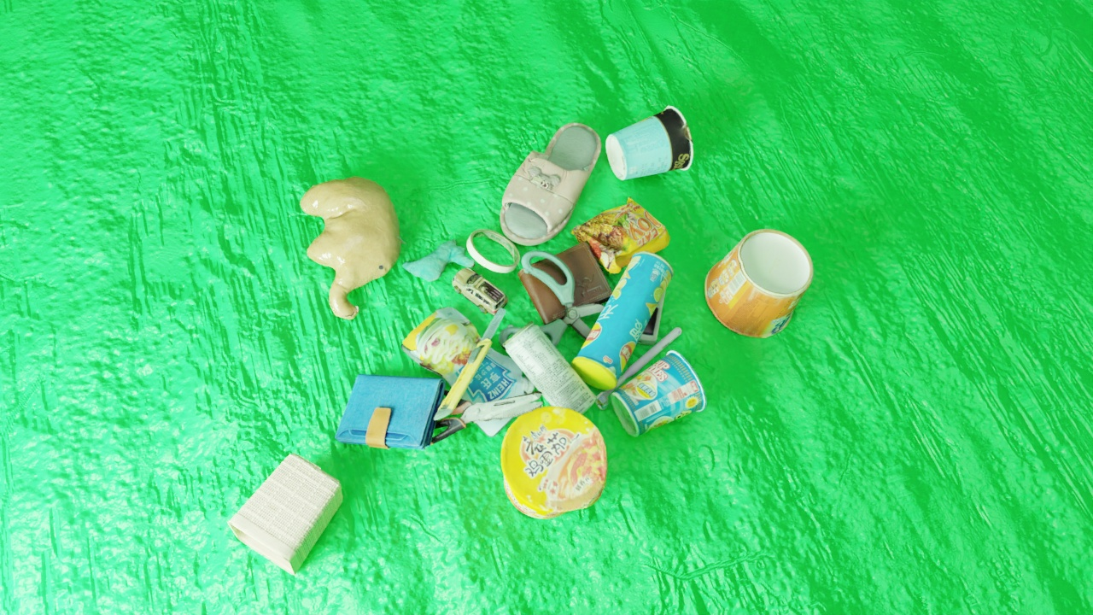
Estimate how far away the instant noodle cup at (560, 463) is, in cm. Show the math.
Edge pixels: (550, 406), (550, 518)
Real size ≈ 14.7 cm
Size in the image = 518 − 406 = 112 px
Focal length ≈ 780 px
Distance = focal length × real size / size in the image = 780 × 14.7 / 112 = 102.4 cm
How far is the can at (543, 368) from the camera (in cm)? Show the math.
Edge pixels: (515, 330), (582, 413)
Real size ≈ 15.1 cm
Size in the image = √((582 − 515)² + (413 − 330)²) = 107 px
Distance = focal length × real size / size in the image = 780 × 15.1 / 107 = 110.1 cm
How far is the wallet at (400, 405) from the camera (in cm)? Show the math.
Edge pixels: (335, 438), (443, 381)
Real size ≈ 16.3 cm
Size in the image = √((443 − 335)² + (438 − 381)²) = 122 px
Distance = focal length × real size / size in the image = 780 × 16.3 / 122 = 104.2 cm
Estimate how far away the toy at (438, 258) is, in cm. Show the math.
Edge pixels: (405, 270), (464, 248)
Real size ≈ 9.6 cm
Size in the image = √((464 − 405)² + (270 − 248)²) = 63 px
Distance = focal length × real size / size in the image = 780 × 9.6 / 63 = 118.9 cm
